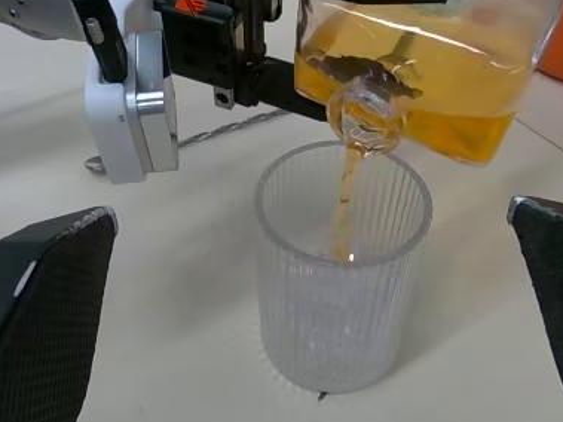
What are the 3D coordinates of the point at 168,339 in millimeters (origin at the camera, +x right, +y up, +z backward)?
(-56, -63, -287)

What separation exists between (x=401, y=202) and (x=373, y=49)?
0.211 feet

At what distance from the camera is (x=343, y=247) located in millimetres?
268

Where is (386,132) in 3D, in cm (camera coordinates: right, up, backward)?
(3.8, 2.9, -21.4)

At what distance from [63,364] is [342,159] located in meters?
0.184

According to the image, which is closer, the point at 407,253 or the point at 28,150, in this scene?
the point at 407,253

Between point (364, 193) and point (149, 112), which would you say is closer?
point (149, 112)

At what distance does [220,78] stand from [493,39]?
0.341 feet

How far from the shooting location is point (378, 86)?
210 millimetres

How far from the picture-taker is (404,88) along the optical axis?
21.0 centimetres

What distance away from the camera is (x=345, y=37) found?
0.208 metres

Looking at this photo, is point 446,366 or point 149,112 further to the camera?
point 446,366

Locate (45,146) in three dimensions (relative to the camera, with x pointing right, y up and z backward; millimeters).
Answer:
(-158, 43, -381)

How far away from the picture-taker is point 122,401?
0.264 m

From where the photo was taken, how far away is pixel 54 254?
0.074m

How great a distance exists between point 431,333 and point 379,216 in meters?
0.079

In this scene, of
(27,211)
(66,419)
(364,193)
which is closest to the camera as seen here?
(66,419)

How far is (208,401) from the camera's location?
266mm

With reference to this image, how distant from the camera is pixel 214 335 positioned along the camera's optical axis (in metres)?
0.290

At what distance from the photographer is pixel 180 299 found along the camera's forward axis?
11.90 inches

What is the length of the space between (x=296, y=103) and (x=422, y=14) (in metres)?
0.069

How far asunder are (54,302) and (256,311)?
0.229 meters

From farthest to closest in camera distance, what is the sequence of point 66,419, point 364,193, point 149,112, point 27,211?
1. point 27,211
2. point 364,193
3. point 149,112
4. point 66,419
